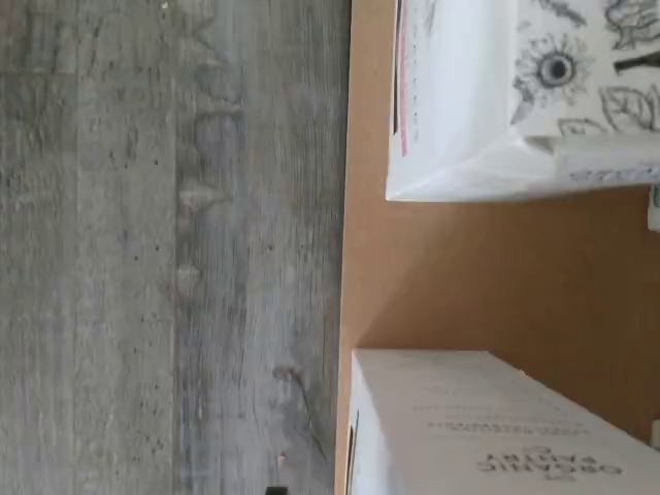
the point at [375, 196] further from lens than the point at [84, 438]
Answer in JSON.

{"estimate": false}

Which object has the greater depth, the point at [626, 442] or the tan shelf board at [463, 268]? Answer in JSON.

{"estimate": "tan shelf board at [463, 268]"}

